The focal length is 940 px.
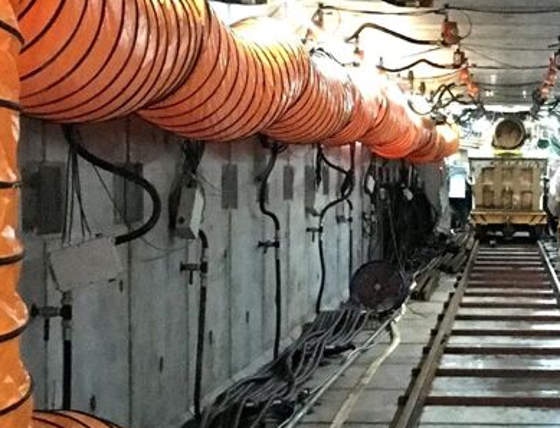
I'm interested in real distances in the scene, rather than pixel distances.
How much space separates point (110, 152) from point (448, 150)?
1663cm

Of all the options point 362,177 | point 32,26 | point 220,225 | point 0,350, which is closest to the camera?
point 0,350

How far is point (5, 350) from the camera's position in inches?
103

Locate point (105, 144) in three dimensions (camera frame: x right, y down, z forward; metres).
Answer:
(-1.05, -0.42, 5.84)

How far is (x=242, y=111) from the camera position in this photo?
589 cm

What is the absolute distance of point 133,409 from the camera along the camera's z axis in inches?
245

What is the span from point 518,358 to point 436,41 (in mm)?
5240

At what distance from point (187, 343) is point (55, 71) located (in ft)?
14.1

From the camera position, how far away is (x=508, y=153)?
26603mm

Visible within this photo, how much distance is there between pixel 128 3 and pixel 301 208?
838 centimetres

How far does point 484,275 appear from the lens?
18.2 metres

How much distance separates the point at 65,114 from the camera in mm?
4083

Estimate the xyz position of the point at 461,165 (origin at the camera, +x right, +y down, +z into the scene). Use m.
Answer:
(6.94, -1.87, 35.70)

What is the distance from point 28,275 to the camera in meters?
4.87

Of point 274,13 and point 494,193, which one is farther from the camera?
point 494,193

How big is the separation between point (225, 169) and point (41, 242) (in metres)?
3.48

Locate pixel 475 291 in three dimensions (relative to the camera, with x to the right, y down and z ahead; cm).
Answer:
(329, 131, 1569)

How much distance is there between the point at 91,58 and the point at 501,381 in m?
6.52

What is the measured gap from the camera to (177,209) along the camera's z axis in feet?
22.4

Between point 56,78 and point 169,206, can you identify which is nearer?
point 56,78

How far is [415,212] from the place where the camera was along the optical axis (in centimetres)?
2119

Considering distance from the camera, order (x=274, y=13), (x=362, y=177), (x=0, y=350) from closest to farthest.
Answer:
(x=0, y=350), (x=274, y=13), (x=362, y=177)

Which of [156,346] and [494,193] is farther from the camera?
[494,193]
